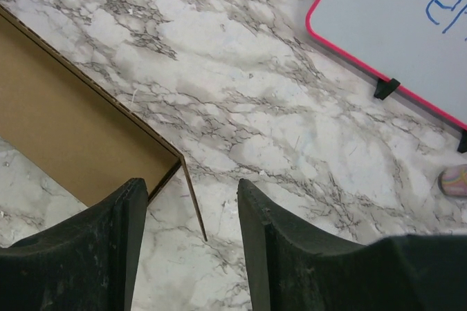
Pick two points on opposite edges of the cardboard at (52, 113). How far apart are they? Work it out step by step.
Real size ≈ 6.3 cm
Opposite edges: (21, 152), (84, 74)
Size in the image = √((84 − 21)² + (152 − 74)²) = 100 px
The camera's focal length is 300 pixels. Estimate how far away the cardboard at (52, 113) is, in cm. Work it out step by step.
Distance from the camera = focal length × real size / size in the image = 300 × 6.3 / 100 = 18.9 cm
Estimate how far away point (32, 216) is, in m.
0.35
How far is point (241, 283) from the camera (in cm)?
36.5
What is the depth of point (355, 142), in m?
0.42
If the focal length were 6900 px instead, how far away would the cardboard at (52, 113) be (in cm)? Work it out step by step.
Distance from the camera = focal length × real size / size in the image = 6900 × 6.3 / 100 = 434.7 cm
